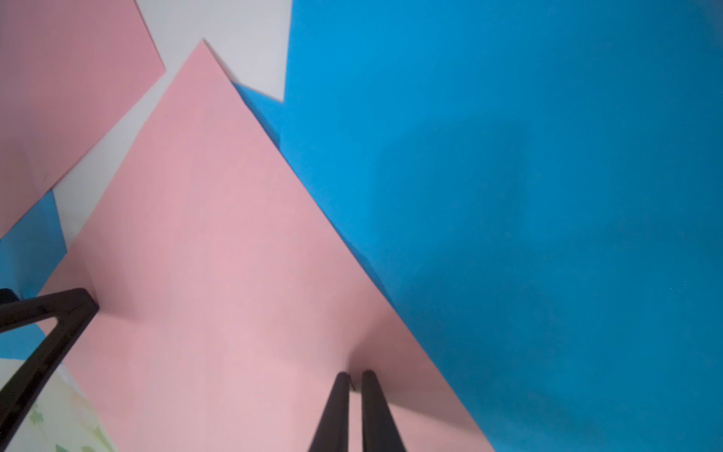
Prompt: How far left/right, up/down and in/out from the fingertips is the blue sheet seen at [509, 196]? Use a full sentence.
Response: Using the gripper's own axes, the move from the fingertips to the blue sheet seen at [509, 196] is 4.8 cm right, 6.2 cm up and 1.4 cm forward.

